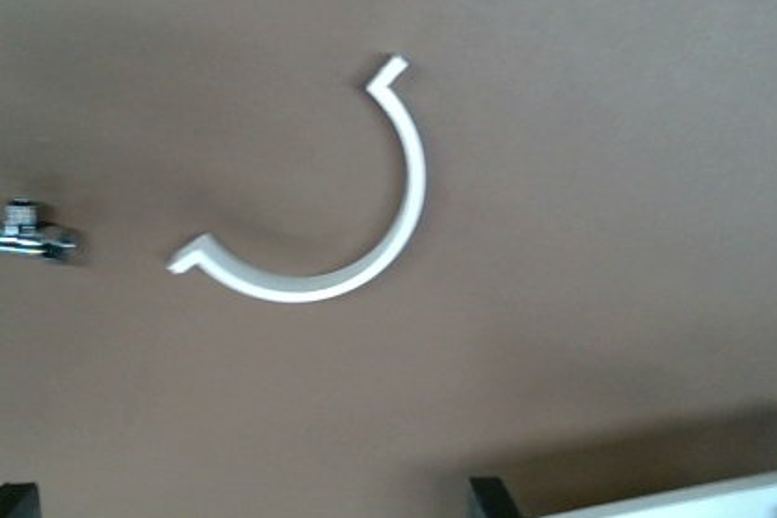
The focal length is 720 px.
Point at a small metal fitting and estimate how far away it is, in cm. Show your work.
Position in the image: (23, 234)
Opposite edges: (21, 254), (30, 201)
Size in pixels = sqrt((30 - 21)**2 + (254 - 201)**2) = 54 px
Physical size ~ 3.6 cm
Distance = focal length * physical size / size in pixels = 720 * 3.6 / 54 = 48.0 cm
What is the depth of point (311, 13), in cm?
43.0
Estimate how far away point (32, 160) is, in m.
0.465
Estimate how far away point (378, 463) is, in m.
0.521
